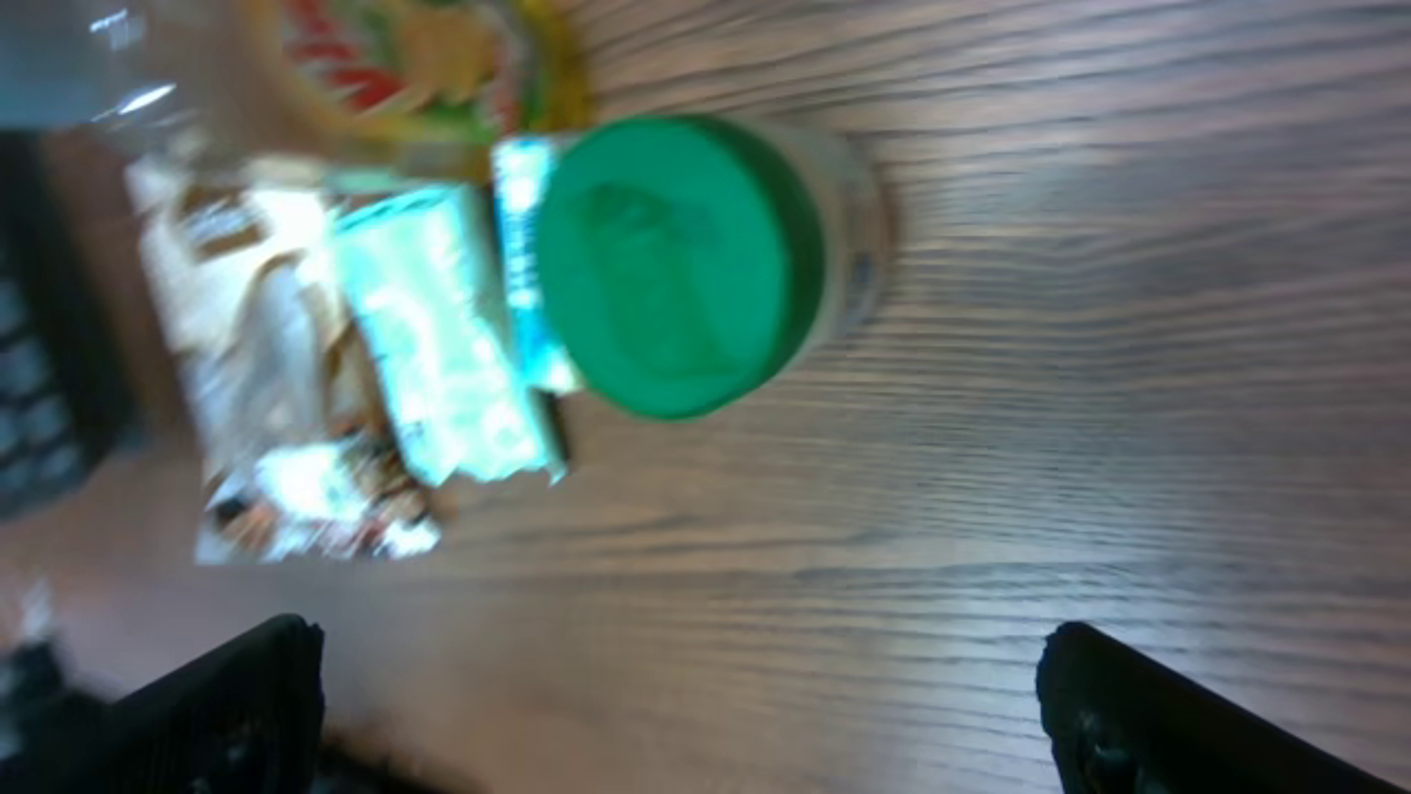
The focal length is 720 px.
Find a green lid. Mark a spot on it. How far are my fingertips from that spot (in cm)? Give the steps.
Where the fingertips would meet: pixel (697, 656), depth ≈ 9.5 cm
Green lid: pixel (677, 254), depth ≈ 14.9 cm
Forward = object depth - fingertip depth = 14.9 - 9.5 = 5.4 cm
Right of the fingertips ≈ -0.4 cm
Down from the fingertips ≈ -6.4 cm
Straight-line distance = sqrt(forward^2 + right^2 + down^2) = sqrt(5.4^2 + (-0.4)^2 + (-6.4)^2) = 8.4 cm
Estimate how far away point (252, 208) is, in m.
0.330
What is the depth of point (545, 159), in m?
0.196
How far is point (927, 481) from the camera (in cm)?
22.4
